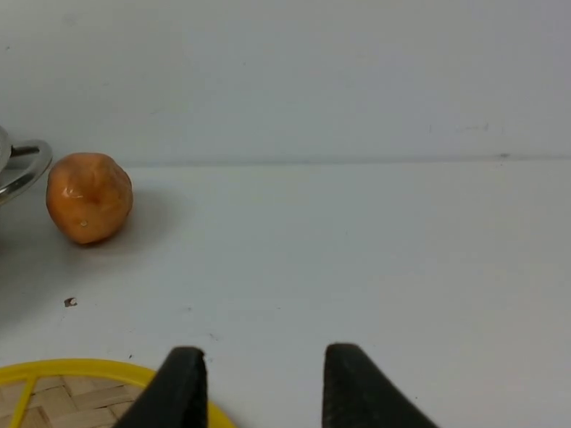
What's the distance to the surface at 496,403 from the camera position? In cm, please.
Roughly 32.4 cm
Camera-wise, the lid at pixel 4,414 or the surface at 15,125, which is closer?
The lid at pixel 4,414
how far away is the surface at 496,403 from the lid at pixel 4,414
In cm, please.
Roughly 23.2 cm
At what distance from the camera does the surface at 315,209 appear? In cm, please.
Roughly 49.5 cm
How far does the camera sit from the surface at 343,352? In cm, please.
Roughly 11.2 cm
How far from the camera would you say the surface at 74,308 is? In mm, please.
Roughly 374 mm
